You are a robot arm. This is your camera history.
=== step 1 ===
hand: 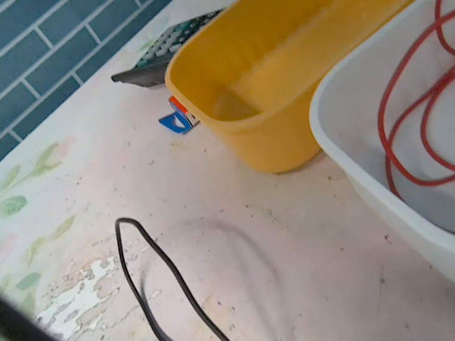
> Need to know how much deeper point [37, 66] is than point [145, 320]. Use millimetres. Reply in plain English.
Relative to the camera, point [37, 66] is deeper than point [145, 320] by 339 millimetres.
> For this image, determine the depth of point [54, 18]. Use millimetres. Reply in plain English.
The distance between the lens and point [54, 18] is 627 millimetres.
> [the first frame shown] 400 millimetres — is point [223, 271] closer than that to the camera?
yes
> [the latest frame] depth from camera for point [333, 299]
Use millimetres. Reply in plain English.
The depth at point [333, 299] is 238 millimetres.
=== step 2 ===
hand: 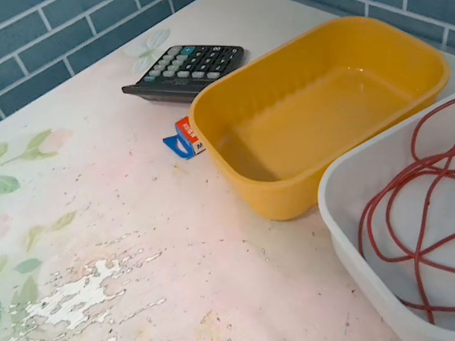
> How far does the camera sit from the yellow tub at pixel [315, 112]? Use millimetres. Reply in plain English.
The yellow tub at pixel [315, 112] is at a depth of 476 millimetres.
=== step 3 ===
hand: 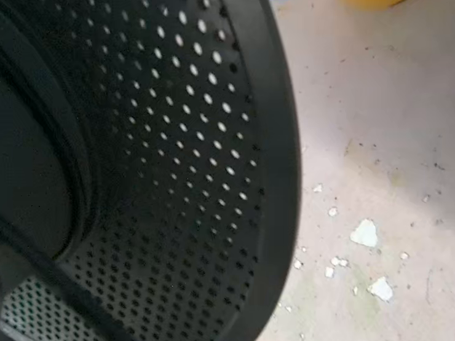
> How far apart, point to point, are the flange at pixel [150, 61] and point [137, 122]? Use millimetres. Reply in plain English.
The distance separating the flange at pixel [150, 61] and point [137, 122] is roughly 15 millimetres.
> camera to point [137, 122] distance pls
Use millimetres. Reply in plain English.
Point [137, 122] appears at a camera distance of 98 millimetres.
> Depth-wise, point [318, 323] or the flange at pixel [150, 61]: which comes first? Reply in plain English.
Of the two, point [318, 323] and the flange at pixel [150, 61], the one nearest the camera is the flange at pixel [150, 61].
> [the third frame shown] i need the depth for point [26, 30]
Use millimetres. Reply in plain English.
Along the camera's viewing axis, point [26, 30] is 98 millimetres out.
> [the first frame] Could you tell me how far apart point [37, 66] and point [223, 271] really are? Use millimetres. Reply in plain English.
The distance separating point [37, 66] and point [223, 271] is roughly 495 millimetres.
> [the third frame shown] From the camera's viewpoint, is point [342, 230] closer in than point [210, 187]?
no
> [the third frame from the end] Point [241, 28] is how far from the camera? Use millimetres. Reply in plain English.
The camera sees point [241, 28] at a depth of 395 millimetres.
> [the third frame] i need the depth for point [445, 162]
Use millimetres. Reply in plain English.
The estimated depth of point [445, 162] from the camera is 248 millimetres.
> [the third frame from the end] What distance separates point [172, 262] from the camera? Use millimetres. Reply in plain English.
The depth of point [172, 262] is 314 millimetres.
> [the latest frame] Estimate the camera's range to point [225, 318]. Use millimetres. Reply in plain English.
The range from the camera to point [225, 318] is 119 millimetres.
